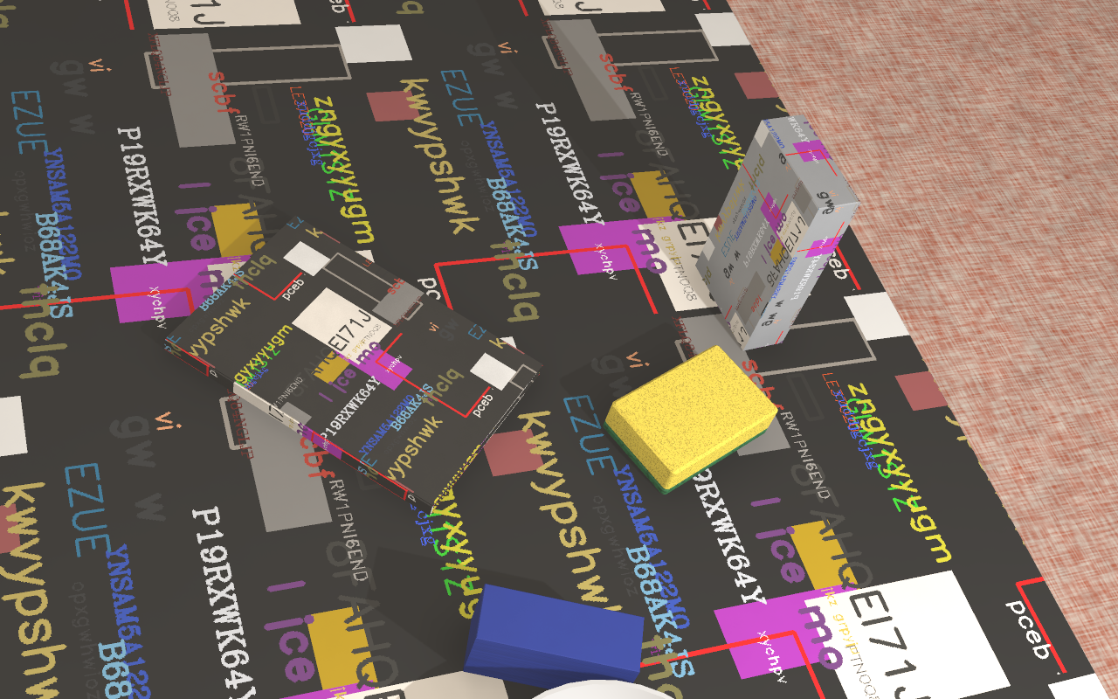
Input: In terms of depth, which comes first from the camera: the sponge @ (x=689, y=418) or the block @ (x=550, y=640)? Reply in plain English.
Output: The block is nearer.
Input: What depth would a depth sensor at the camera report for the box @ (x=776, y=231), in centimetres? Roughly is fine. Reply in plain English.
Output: Somewhere near 106cm.
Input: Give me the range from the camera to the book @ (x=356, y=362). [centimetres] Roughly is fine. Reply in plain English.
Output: 103cm.
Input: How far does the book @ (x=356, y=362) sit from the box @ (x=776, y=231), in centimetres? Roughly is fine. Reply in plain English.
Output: Close to 32cm.
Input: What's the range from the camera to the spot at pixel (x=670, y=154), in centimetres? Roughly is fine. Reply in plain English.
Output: About 125cm.
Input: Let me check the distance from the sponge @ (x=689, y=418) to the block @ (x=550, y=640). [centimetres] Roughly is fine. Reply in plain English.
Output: The distance is about 22cm.
